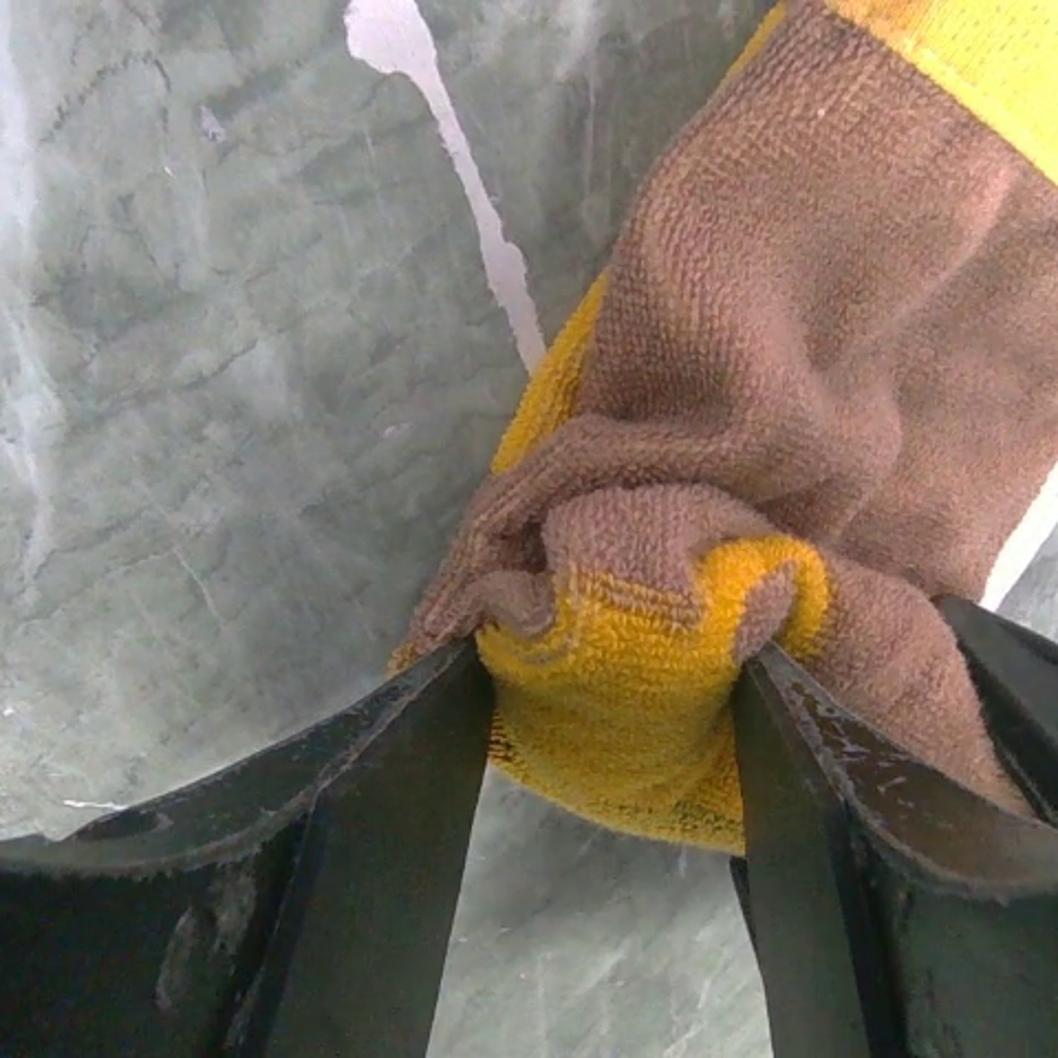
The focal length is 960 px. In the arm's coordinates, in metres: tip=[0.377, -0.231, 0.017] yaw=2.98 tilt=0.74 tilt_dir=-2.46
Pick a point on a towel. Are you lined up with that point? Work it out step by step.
Towel: at (913, 241)
Where the gripper would land, going straight down: (602, 646)
Error right in the picture ≈ 0.048 m
Error up in the picture ≈ 0.060 m
Picture right, in the arm's axes = (cos(yaw), sin(yaw)) = (cos(2.98), sin(2.98)) = (-0.987, 0.161)
Picture up, in the arm's axes = (-sin(yaw), cos(yaw)) = (-0.161, -0.987)
Move = error right * picture right + error up * picture up = 0.048 * (-0.987, 0.161) + 0.060 * (-0.161, -0.987) = (-0.057, -0.051) m
Target = tip + move = (0.377, -0.231) + (-0.057, -0.051) = (0.320, -0.282) m
Distance to move = sqrt((-0.057)^2 + (-0.051)^2) = 0.076 m
Lined up (within 0.02 m)? 0.076 >= 0.02, so no
